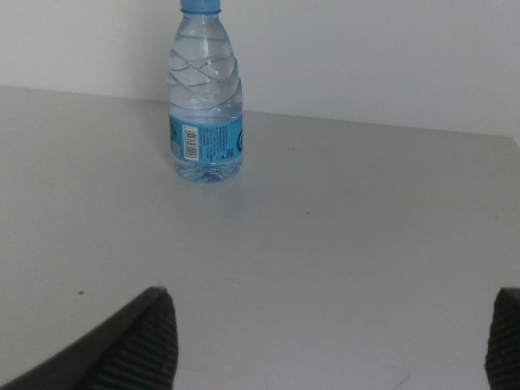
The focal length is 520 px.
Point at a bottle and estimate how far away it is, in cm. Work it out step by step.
Position in the image: (206, 86)
Edge pixels: (167, 87), (240, 83)
Span in pixels = sqrt((240 - 167)^2 + (87 - 83)^2) = 73 px
Physical span: about 6.5 cm
Distance = focal length * physical span / span in pixels = 520 * 6.5 / 73 = 46.3 cm
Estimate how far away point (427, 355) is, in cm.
32.4
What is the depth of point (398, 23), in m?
0.588
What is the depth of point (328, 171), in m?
0.539
